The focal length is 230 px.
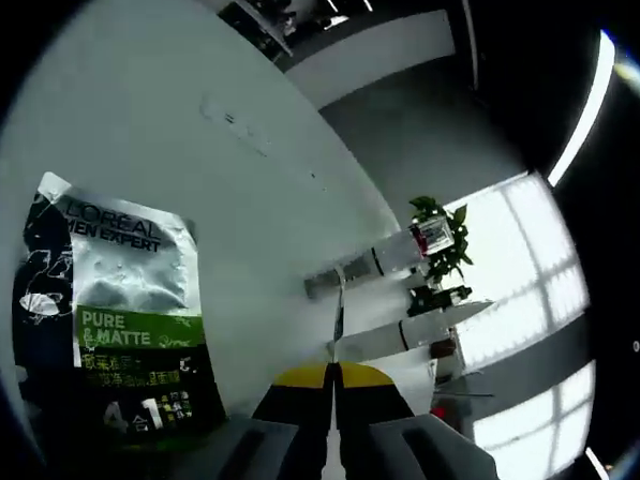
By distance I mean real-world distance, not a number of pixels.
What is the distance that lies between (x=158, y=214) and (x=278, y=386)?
0.135 metres

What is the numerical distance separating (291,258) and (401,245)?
4.93 inches

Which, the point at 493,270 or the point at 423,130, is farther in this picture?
the point at 423,130

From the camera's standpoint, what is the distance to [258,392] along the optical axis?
0.462ft

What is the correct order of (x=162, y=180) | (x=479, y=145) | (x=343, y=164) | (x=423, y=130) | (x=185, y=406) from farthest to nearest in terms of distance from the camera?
1. (x=423, y=130)
2. (x=479, y=145)
3. (x=343, y=164)
4. (x=162, y=180)
5. (x=185, y=406)

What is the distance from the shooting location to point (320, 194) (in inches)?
17.32

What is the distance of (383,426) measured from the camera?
0.047 metres

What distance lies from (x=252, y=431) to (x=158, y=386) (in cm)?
7.9

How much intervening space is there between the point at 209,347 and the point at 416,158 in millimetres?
2794

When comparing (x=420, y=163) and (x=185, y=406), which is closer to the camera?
(x=185, y=406)

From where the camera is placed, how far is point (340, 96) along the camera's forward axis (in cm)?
235.7

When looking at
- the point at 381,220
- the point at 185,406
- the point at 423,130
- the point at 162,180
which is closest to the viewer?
the point at 185,406

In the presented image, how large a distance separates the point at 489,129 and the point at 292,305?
3121 millimetres

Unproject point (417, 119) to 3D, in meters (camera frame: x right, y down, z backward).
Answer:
(1.262, -1.629, -2.511)

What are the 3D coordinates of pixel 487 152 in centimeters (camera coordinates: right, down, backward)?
(191.3, -106.9, -197.0)

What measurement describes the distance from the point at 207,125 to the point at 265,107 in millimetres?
222

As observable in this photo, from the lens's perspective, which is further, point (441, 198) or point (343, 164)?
point (441, 198)

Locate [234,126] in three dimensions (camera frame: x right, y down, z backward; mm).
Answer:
(-117, -156, -268)

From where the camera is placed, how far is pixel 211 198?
0.189 metres

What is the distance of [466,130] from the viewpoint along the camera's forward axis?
2142 millimetres

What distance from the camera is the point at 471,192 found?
2.008 m

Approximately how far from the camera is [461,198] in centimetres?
205.3

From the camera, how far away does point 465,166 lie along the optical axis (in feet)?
6.847
